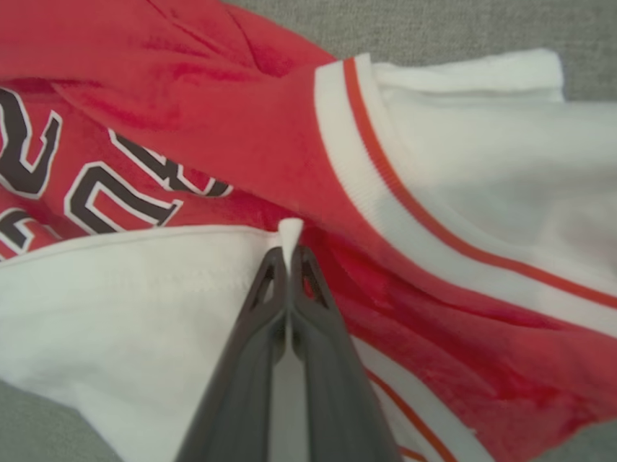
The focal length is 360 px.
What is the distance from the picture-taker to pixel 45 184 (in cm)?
15.3

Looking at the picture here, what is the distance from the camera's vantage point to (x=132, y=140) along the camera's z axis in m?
0.135

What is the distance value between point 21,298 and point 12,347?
18 mm

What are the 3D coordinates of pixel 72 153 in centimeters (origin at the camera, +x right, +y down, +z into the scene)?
(-10.7, -3.5, 15.0)

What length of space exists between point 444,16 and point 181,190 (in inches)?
4.73

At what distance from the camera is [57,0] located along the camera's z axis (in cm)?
13.5

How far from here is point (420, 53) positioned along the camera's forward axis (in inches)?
5.35

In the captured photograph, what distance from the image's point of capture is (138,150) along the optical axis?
143 mm

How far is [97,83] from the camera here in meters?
0.134

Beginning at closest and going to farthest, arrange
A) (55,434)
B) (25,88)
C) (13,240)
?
1. (13,240)
2. (25,88)
3. (55,434)

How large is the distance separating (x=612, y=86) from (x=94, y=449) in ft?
0.895

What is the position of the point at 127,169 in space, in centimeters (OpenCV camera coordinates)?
(-7.8, -2.6, 14.5)

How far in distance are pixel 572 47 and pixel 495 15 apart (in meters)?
0.028

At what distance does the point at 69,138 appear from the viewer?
15.1cm

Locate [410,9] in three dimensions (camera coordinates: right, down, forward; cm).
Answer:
(3.9, -8.5, 13.7)

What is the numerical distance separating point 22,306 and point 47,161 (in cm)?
7.9

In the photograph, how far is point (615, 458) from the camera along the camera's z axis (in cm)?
12.3

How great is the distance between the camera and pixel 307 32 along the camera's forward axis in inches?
5.73

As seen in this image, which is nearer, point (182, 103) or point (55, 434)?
point (182, 103)

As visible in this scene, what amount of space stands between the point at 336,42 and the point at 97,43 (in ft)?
0.321

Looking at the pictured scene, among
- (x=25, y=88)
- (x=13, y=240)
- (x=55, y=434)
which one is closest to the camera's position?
(x=13, y=240)
